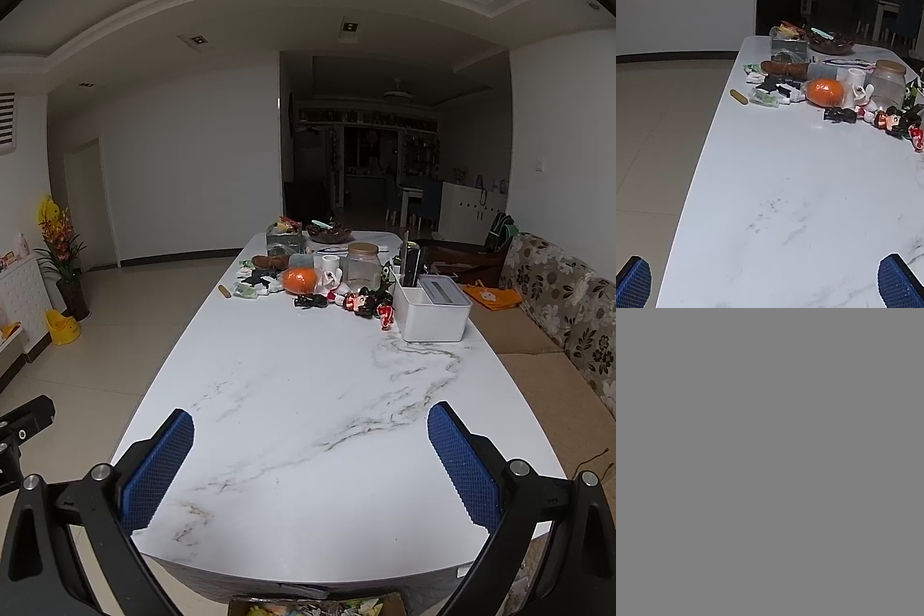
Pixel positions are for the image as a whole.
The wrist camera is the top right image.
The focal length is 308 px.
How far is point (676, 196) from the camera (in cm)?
156.2
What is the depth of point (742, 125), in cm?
75.8
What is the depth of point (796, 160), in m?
0.66
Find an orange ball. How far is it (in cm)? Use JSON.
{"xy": [825, 92], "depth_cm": 80.5}
